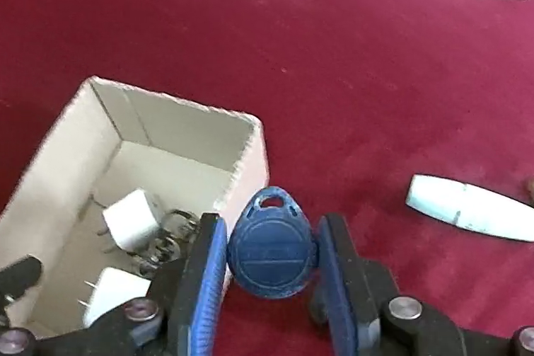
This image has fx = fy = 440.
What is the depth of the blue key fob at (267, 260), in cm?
12.9
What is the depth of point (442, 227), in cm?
25.3
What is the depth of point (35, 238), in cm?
23.3
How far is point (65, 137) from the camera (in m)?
0.248
